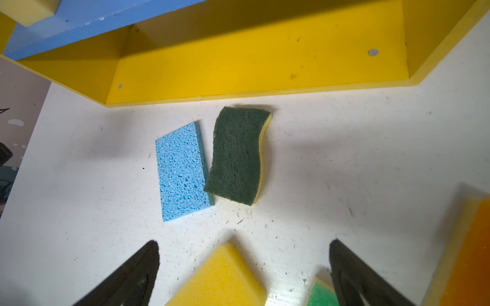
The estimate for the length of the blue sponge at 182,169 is 4.7 in.
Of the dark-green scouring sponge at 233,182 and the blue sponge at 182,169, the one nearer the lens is the dark-green scouring sponge.
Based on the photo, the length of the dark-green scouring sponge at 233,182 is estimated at 4.3 in.
